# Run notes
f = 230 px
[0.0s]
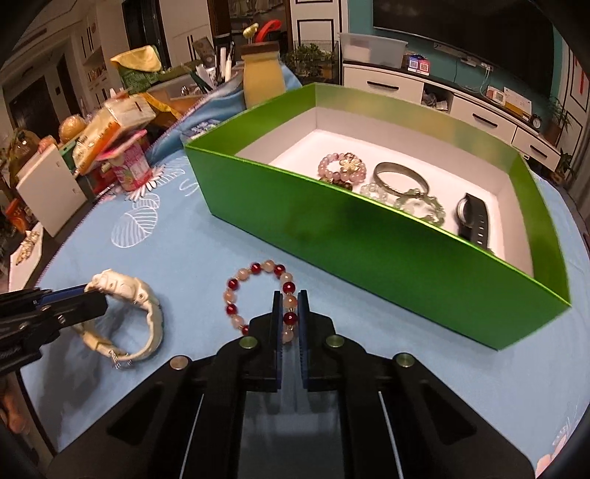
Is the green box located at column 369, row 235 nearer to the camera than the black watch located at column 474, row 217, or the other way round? The green box.
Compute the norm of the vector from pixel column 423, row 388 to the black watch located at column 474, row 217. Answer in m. 0.158 meters.
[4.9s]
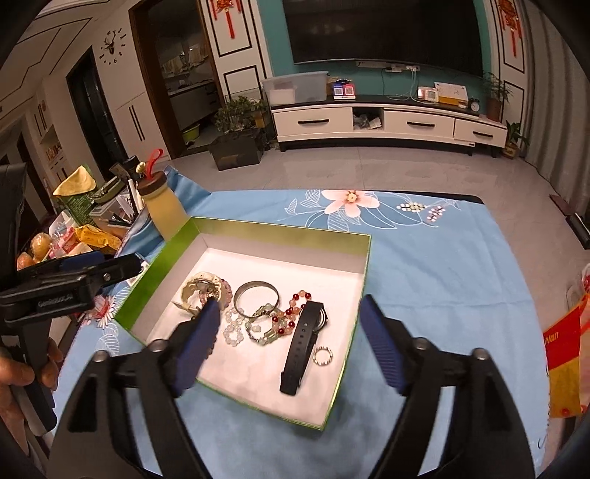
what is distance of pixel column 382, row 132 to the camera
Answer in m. 1.486 meters.
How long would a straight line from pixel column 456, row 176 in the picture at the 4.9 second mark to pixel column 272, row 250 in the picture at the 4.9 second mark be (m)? 1.533 meters.
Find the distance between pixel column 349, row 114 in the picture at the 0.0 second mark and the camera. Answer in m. 0.253 meters.
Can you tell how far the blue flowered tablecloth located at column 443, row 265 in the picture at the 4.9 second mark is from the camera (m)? 0.277 meters.
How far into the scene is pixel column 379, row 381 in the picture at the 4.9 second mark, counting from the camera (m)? 0.192 meters.
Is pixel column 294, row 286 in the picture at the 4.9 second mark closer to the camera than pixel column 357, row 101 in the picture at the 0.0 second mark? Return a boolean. False
